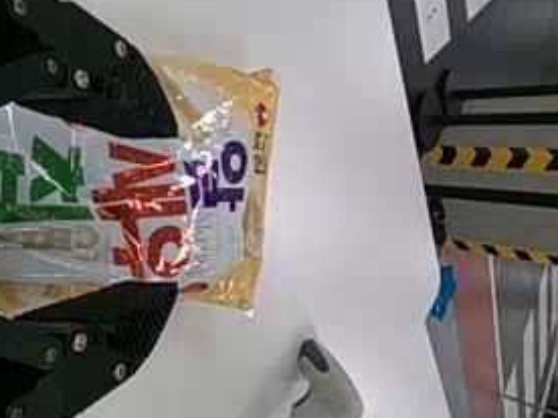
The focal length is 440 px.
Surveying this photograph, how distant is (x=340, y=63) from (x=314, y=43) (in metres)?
0.049

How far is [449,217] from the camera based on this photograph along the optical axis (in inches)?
103.85

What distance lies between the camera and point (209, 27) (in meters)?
0.345

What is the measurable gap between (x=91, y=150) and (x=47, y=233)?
4.4 cm

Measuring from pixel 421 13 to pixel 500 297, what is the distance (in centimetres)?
313.9

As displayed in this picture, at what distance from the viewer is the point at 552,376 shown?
826.9 centimetres

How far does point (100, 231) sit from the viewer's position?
0.740 feet

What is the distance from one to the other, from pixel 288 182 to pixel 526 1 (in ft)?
14.770

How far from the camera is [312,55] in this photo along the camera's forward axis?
437 millimetres

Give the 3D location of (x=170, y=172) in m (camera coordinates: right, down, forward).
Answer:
(-0.059, -0.020, 0.250)

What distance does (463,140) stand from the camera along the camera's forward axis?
8.093ft

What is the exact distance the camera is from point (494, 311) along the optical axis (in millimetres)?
4096

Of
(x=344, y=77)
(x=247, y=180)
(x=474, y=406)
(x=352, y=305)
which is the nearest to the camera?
(x=247, y=180)

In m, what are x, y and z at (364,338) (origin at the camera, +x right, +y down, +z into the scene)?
(0.118, 0.176, 0.587)

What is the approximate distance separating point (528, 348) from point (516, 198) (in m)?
5.484

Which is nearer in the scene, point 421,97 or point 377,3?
point 377,3

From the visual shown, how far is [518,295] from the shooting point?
4880mm

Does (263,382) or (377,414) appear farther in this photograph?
(377,414)

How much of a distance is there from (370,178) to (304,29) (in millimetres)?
206

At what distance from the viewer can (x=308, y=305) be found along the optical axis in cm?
48.0

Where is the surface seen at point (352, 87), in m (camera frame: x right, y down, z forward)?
(0.086, -0.139, 0.498)

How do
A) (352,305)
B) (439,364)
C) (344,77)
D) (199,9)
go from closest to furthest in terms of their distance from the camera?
1. (199,9)
2. (344,77)
3. (352,305)
4. (439,364)

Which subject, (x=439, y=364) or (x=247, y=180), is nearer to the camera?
(x=247, y=180)
